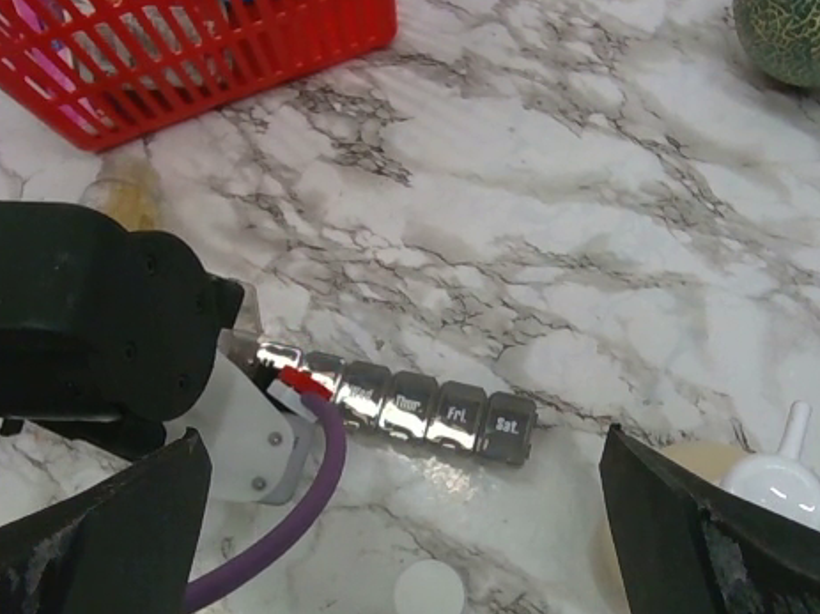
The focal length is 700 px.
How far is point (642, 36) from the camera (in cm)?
49.8
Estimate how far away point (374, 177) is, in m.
0.485
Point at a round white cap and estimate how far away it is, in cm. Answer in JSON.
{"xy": [429, 588], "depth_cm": 37.6}
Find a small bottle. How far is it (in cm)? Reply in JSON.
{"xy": [121, 191], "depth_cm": 45.8}
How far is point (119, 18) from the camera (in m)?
0.416
